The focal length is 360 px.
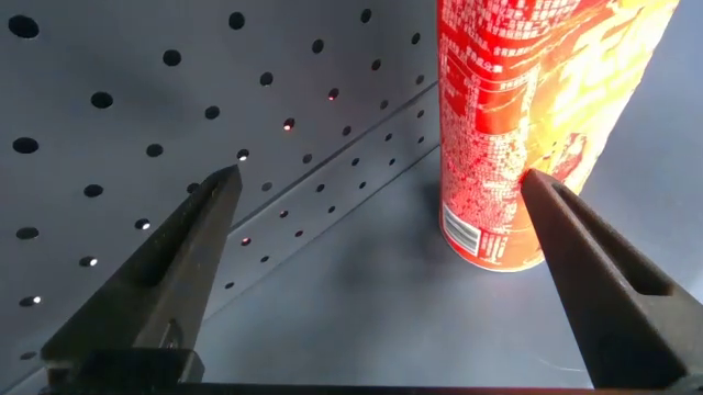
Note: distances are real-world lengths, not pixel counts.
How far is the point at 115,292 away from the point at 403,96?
6.33 inches

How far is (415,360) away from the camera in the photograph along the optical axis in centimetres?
18.3

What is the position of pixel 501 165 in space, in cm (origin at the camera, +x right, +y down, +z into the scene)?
(5.6, -1.4, 13.4)

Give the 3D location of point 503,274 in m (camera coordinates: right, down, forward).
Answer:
(0.085, 0.041, 0.199)

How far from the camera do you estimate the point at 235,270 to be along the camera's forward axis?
198 millimetres

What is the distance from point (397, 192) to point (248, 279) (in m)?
0.106

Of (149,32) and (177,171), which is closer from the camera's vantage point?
(149,32)

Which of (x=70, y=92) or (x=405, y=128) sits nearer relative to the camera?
(x=70, y=92)

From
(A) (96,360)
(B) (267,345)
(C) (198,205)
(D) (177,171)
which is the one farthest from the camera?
(B) (267,345)

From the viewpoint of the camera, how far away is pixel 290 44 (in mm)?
136

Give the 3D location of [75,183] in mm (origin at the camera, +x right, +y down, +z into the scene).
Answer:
(-94, -6, 121)

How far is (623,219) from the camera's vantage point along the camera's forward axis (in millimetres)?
204

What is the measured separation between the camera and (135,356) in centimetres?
6.4

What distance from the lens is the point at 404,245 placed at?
21.7 centimetres

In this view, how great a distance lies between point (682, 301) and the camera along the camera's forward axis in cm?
7.5

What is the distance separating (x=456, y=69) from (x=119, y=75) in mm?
106

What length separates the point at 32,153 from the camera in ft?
0.353

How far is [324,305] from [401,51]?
0.464 ft

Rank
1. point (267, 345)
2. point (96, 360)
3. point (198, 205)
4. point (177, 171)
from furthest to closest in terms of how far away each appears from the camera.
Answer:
point (267, 345) → point (177, 171) → point (198, 205) → point (96, 360)

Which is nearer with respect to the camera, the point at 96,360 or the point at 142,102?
the point at 96,360

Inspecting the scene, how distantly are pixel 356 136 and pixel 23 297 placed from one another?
0.157 metres

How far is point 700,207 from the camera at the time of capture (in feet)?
0.661

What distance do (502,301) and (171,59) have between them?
0.187m
